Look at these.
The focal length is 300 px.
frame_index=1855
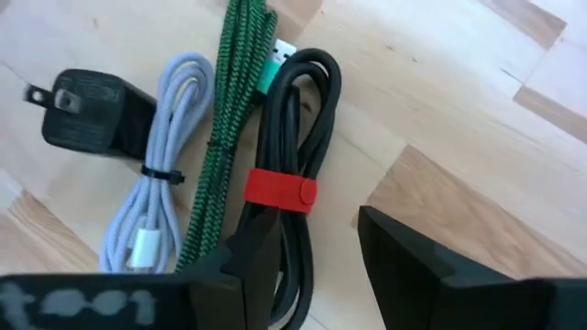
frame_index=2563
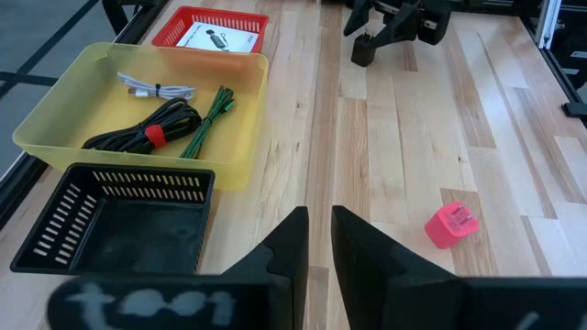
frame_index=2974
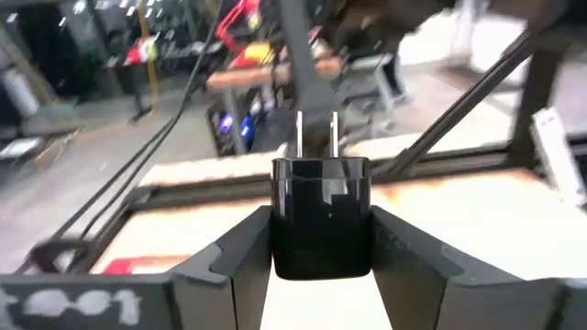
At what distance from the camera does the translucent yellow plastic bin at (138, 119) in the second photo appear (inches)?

16.3

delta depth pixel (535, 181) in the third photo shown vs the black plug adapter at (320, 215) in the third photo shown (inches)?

15.5

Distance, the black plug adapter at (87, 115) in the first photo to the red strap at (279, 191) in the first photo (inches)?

3.1

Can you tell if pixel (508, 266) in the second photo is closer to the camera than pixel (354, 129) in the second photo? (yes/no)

Yes.

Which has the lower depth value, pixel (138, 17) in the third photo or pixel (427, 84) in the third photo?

pixel (427, 84) in the third photo

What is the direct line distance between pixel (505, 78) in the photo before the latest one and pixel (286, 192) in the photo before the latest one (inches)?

16.7

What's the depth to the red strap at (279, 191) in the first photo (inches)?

4.6

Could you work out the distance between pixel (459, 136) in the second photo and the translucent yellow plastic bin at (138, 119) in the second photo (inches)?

17.8

